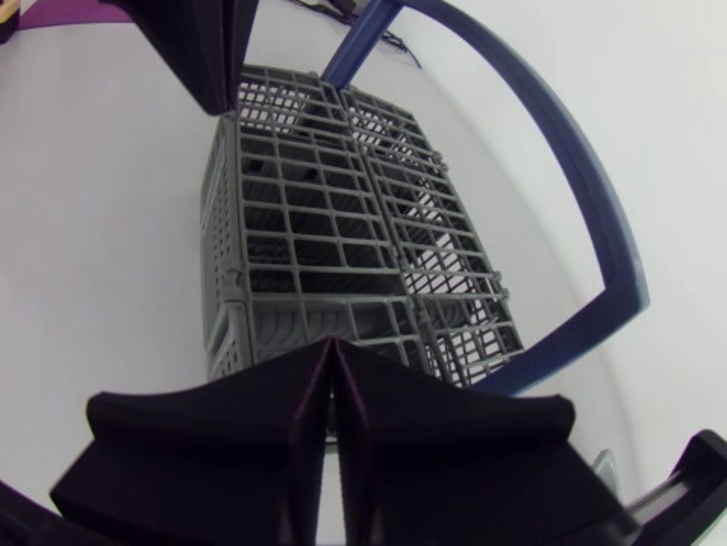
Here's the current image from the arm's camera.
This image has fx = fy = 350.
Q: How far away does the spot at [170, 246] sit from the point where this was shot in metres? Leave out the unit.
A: 0.224
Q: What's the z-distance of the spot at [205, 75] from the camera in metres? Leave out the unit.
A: 0.110
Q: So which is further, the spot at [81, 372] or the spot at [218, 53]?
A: spot at [81, 372]
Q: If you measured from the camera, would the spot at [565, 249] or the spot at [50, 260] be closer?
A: spot at [50, 260]
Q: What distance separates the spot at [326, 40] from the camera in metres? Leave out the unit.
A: 0.583
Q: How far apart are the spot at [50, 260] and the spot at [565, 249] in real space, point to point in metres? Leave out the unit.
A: 0.717
